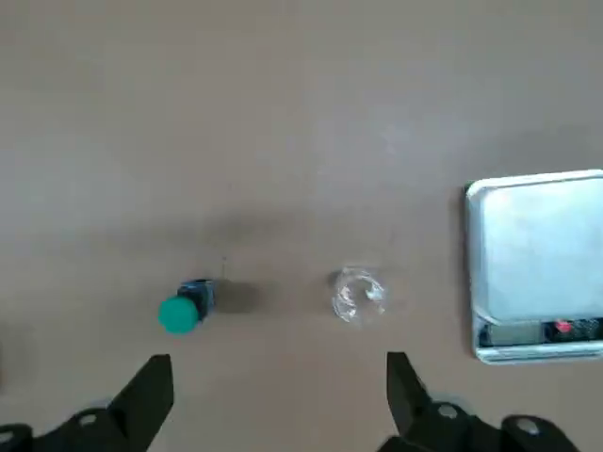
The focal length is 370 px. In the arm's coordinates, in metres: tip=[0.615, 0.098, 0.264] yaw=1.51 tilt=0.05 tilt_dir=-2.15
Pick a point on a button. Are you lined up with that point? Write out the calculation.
Button: pixel (184, 311)
Spot straight below the gripper: (306, 255)
Error right in the image ≈ -0.113 m
Error up in the image ≈ -0.039 m
Image right, in the arm's axes = (cos(yaw), sin(yaw)) = (cos(1.51), sin(1.51)) = (0.061, 0.998)
Image up, in the arm's axes = (-sin(yaw), cos(yaw)) = (-0.998, 0.061)
Move = error right × image right + error up × image up = -0.113 × (0.061, 0.998) + (-0.039) × (-0.998, 0.061) = (0.032, -0.115) m
Target = tip + move = (0.615, 0.098) + (0.032, -0.115) = (0.647, -0.017) m
Distance to move = √(0.032² + (-0.115)²) = 0.119 m
Lined up (within 0.02 m)? 0.119 ≥ 0.02, so no
